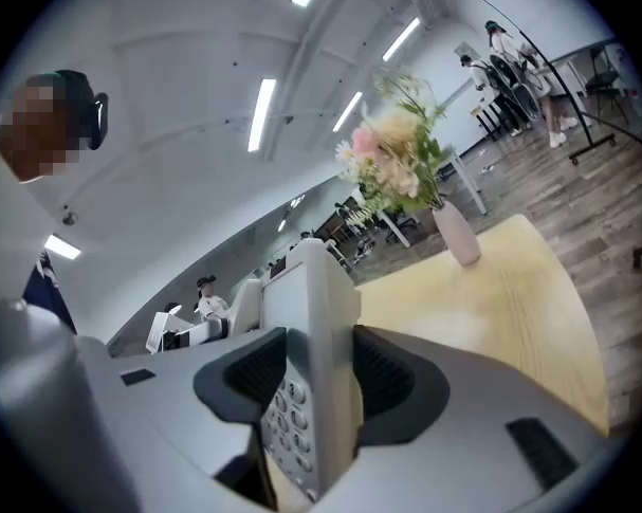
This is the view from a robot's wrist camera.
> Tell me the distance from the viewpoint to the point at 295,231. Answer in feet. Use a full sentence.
The camera sees the point at 295,231 at a depth of 19.6 ft.
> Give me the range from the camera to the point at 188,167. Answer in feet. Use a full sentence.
The depth at the point at 188,167 is 7.7 ft.
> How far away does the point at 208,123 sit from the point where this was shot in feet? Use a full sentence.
From the look of it, the point at 208,123 is 6.2 ft from the camera.
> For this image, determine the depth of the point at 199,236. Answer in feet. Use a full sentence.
The distance between the lens and the point at 199,236 is 8.5 ft.
